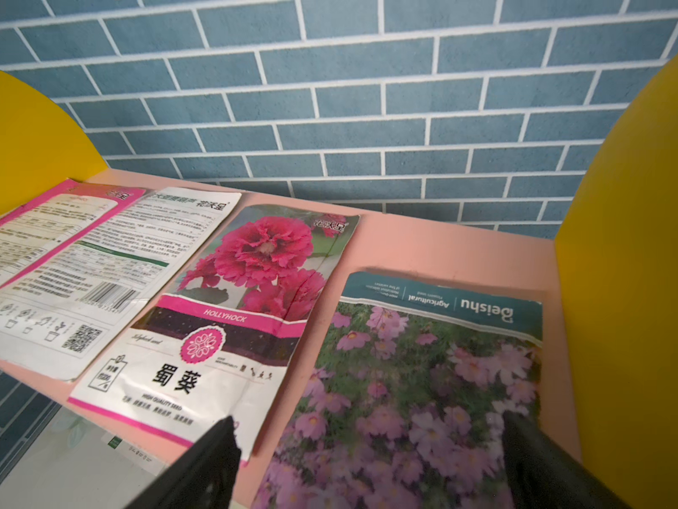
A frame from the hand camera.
For the pink-flower seed bag @ (414,374) versus pixel (187,169), closer to the camera is the pink-flower seed bag @ (414,374).
For pixel (312,370) versus pixel (167,30), closer to the camera is pixel (312,370).
For pixel (282,244) versus pixel (145,418), closer to the camera is pixel (145,418).
For pixel (83,455) versus pixel (630,131), closer to the camera is pixel (630,131).
